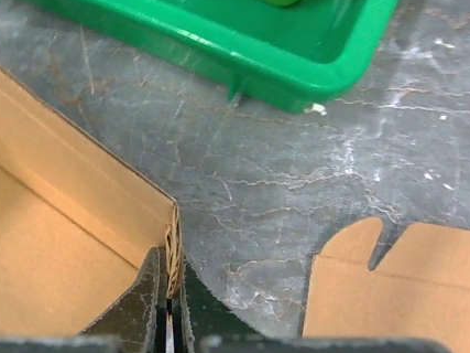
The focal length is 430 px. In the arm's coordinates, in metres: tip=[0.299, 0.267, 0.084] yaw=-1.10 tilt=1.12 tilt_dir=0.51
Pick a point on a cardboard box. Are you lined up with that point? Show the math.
Cardboard box: pixel (449, 286)
Going straight down, the gripper lands at: (181, 275)
Gap right in the picture: about 0.127 m
Gap up in the picture: about -0.009 m
Picture right, in the arm's axes = (cos(yaw), sin(yaw)) = (cos(-1.10), sin(-1.10)) = (0.454, -0.891)
Picture up, in the arm's axes = (-sin(yaw), cos(yaw)) = (0.891, 0.454)
Move = gap right * picture right + gap up * picture up = 0.127 * (0.454, -0.891) + (-0.009) * (0.891, 0.454) = (0.050, -0.117) m
Target = tip + move = (0.299, 0.267) + (0.050, -0.117) = (0.349, 0.150) m
Length of the move = sqrt(0.050^2 + (-0.117)^2) = 0.127 m
Lined up (within 0.02 m)? 0.127 >= 0.02, so no
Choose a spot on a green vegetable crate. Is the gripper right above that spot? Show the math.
Green vegetable crate: pixel (210, 34)
Going straight down, the gripper lands at: (181, 275)
Gap right in the picture: about 0.016 m
Gap up in the picture: about 0.089 m
Picture right, in the arm's axes = (cos(yaw), sin(yaw)) = (cos(-1.10), sin(-1.10)) = (0.454, -0.891)
Picture up, in the arm's axes = (-sin(yaw), cos(yaw)) = (0.891, 0.454)
Move = gap right * picture right + gap up * picture up = 0.016 * (0.454, -0.891) + 0.089 * (0.891, 0.454) = (0.087, 0.026) m
Target = tip + move = (0.299, 0.267) + (0.087, 0.026) = (0.386, 0.293) m
Length of the move = sqrt(0.087^2 + 0.026^2) = 0.091 m
Lined up (within 0.02 m)? 0.091 >= 0.02, so no
